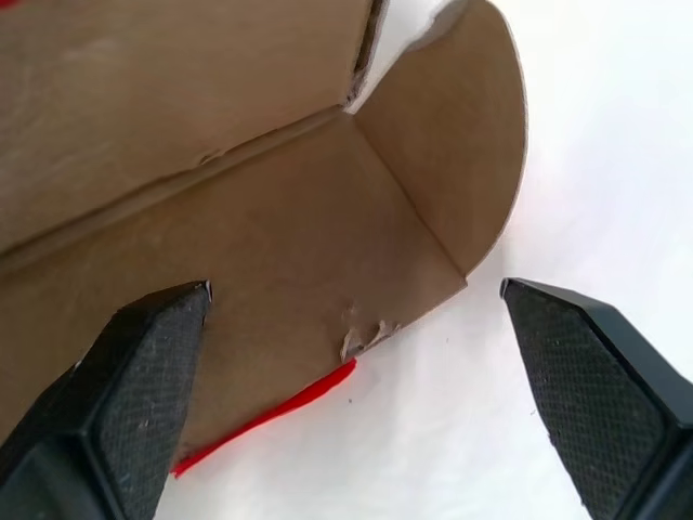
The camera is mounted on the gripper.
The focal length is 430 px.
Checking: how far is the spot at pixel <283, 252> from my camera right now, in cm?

It's 11.3 cm away.

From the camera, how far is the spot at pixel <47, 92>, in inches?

Its depth is about 2.6 in.

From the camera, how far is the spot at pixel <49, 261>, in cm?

Around 10.3 cm.

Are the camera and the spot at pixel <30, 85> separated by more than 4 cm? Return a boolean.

true

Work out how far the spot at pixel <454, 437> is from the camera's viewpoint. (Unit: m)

Estimated at 0.107 m.

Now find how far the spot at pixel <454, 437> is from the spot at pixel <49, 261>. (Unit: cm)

I'd say 10.9 cm.

